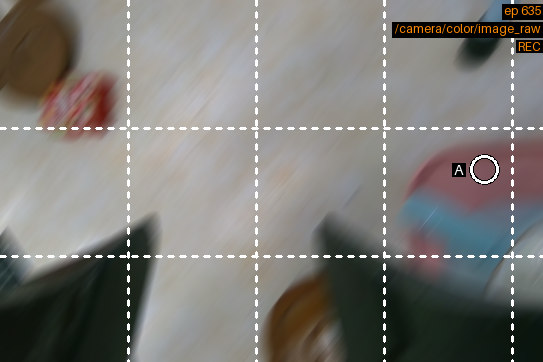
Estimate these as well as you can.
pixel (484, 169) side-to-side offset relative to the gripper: right by 0.168 m
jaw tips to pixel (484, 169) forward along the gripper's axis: 0.069 m
